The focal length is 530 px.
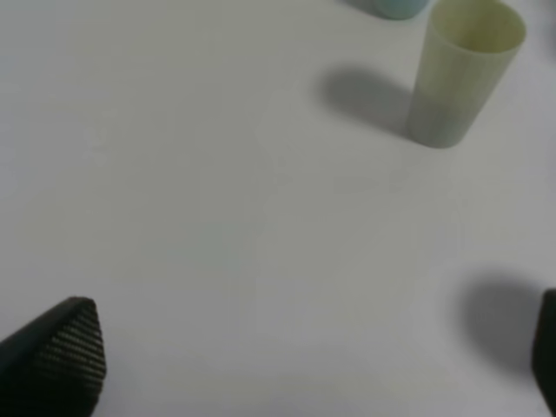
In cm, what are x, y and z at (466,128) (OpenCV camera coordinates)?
(13.8, -5.7, 39.0)

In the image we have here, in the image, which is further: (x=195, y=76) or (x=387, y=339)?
(x=195, y=76)

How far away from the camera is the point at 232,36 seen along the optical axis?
489 mm

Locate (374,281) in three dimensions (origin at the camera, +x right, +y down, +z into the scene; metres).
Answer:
(0.060, 0.047, 0.324)

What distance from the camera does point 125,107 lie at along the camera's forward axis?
421 millimetres

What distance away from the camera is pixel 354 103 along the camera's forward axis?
43.3cm

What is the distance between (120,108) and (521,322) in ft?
1.058

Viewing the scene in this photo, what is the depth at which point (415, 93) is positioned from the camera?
38.4cm

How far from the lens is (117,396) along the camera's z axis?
10.81 inches

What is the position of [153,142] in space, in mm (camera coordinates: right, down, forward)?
(-93, -48, 397)

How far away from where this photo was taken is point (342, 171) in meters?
0.384

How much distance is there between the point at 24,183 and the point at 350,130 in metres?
0.239

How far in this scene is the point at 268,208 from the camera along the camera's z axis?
359 millimetres

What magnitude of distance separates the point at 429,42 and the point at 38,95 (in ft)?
0.988

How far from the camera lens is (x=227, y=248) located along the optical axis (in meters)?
0.337

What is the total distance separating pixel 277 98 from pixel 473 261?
0.657 feet

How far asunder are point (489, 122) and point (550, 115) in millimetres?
53

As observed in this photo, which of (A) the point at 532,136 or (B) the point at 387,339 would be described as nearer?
(B) the point at 387,339

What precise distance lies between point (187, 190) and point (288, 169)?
0.074 meters

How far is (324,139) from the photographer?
0.405 meters
